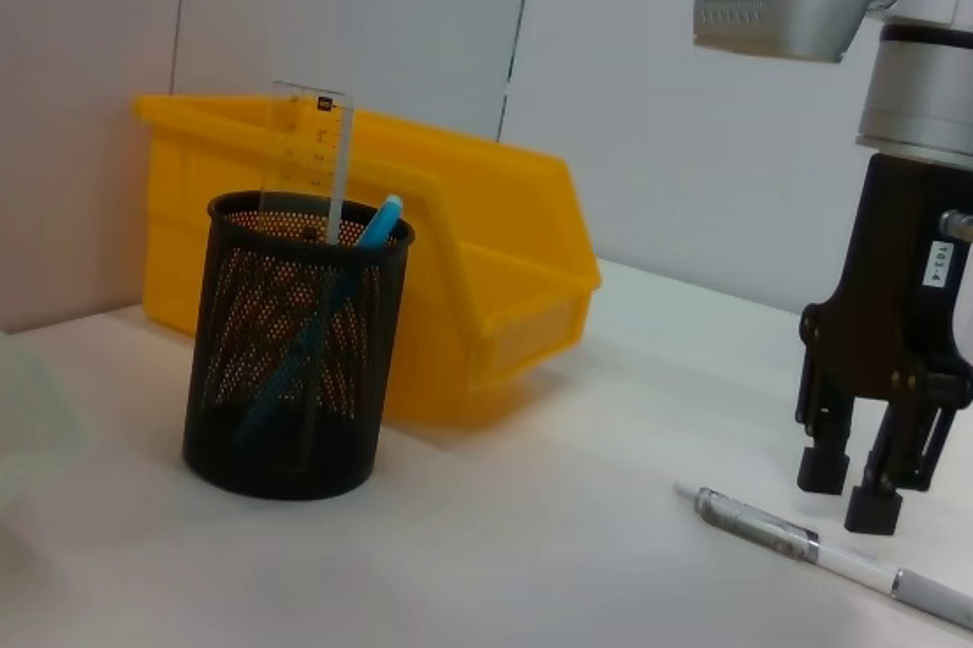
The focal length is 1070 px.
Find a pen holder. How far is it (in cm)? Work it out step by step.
Pixel: (298, 312)
Endpoints: (280, 499), (313, 198)
Size in pixels = √((313 - 280)² + (499 - 198)²) = 303 px
Real size ≈ 12.4 cm
Depth = focal length · real size / size in pixels = 1070 · 12.4 / 303 = 43.8 cm
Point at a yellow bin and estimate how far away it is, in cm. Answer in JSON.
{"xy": [502, 270], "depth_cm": 59.6}
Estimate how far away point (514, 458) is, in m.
0.490
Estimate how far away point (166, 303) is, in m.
0.570
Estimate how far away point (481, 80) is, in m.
0.896
